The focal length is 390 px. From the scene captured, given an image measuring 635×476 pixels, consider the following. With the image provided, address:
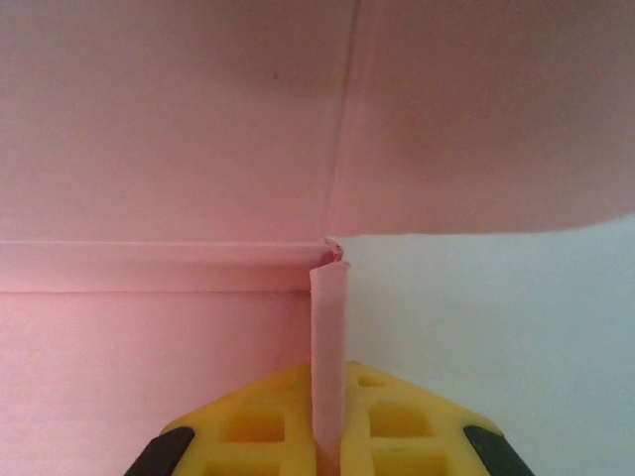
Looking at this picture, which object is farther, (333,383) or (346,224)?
(346,224)

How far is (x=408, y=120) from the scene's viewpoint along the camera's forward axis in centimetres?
11.8

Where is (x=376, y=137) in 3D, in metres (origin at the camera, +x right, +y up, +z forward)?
(0.018, 0.031, 0.116)

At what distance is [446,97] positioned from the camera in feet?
0.395

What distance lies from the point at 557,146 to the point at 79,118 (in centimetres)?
14.3

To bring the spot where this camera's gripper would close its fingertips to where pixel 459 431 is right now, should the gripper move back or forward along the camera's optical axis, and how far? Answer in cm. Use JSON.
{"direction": "back", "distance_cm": 3.2}

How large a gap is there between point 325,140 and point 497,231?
0.056 meters

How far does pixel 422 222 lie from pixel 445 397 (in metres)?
0.047

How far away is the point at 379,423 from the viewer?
7.1 centimetres

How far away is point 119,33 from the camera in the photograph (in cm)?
12.0

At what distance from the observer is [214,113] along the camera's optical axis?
0.116m

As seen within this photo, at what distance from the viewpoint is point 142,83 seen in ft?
0.382

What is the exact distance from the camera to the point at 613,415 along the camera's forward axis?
10.3 cm

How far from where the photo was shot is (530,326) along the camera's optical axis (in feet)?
0.352

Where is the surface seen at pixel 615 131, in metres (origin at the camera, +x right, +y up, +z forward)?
(0.093, 0.035, 0.121)

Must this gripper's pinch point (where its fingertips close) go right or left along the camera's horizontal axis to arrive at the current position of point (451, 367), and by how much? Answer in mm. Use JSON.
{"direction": "right", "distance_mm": 34}

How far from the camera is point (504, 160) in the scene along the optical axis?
11.7 centimetres

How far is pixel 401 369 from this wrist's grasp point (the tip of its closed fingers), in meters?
0.023

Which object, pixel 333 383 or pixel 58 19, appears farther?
pixel 58 19

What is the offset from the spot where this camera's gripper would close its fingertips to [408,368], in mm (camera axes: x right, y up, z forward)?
(22, 1, 10)

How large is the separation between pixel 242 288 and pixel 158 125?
54 millimetres

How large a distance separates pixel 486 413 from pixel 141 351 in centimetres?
9.3

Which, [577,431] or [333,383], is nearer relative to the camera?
[333,383]

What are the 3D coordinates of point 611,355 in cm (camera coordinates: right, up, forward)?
(8.1, -3.1, 10.7)

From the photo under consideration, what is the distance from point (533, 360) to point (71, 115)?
0.147m
